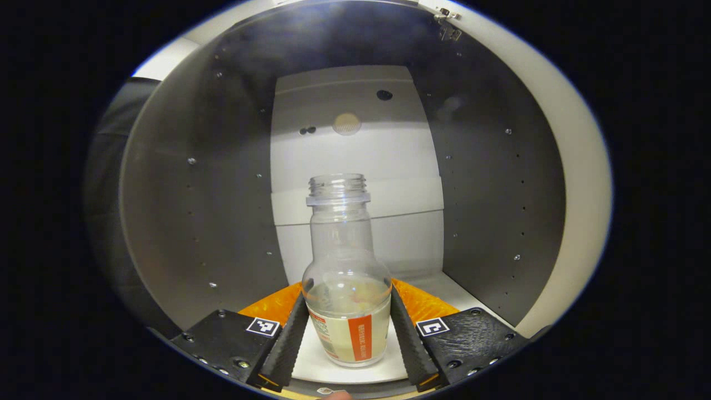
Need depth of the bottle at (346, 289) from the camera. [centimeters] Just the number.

8.9

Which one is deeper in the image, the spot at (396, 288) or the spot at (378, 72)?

spot at (378, 72)

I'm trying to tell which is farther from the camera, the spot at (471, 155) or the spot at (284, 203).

spot at (284, 203)

